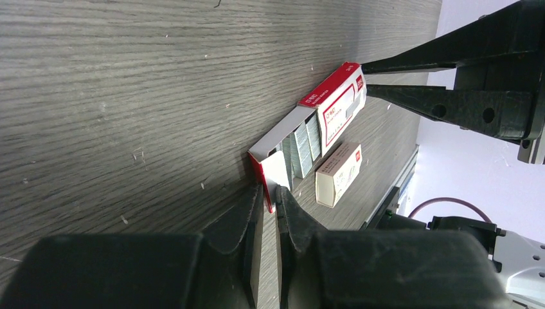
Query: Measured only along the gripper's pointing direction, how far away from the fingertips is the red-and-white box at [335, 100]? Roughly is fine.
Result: approx. 59 millimetres
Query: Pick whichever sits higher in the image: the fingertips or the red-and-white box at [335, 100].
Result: the red-and-white box at [335, 100]
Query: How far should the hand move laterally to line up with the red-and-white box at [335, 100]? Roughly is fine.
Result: right 43 millimetres
